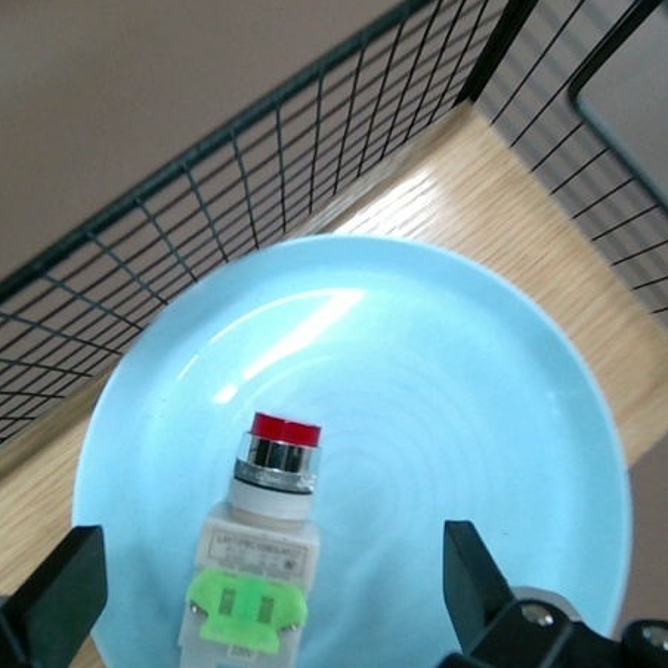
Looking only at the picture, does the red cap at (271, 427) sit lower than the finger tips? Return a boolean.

False.

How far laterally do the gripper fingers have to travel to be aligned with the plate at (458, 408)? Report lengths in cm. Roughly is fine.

Looks like 6 cm to the right.

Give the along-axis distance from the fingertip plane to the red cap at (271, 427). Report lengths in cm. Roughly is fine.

Estimated 3 cm.

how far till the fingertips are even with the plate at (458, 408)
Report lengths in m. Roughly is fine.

Approximately 0.05 m.

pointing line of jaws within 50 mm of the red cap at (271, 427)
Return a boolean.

true

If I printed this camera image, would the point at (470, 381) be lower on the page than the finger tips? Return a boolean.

False.

